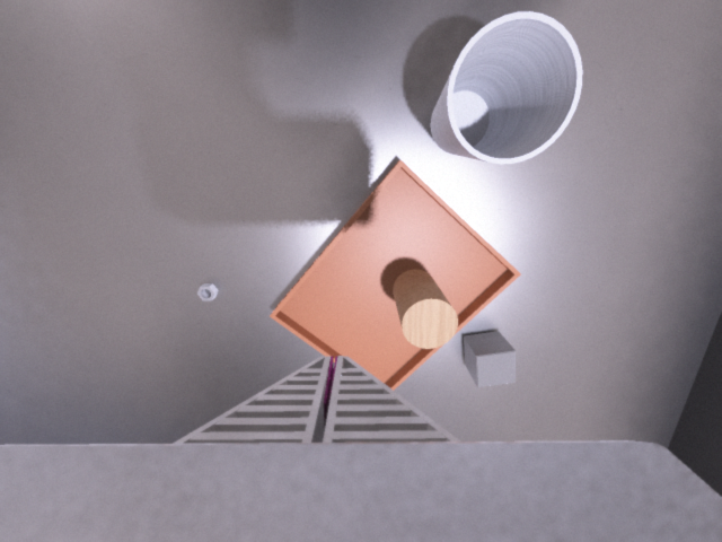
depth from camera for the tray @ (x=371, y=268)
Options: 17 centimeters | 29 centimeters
29 centimeters
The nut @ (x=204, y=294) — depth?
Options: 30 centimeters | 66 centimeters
30 centimeters
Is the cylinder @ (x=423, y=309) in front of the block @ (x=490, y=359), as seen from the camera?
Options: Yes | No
Yes
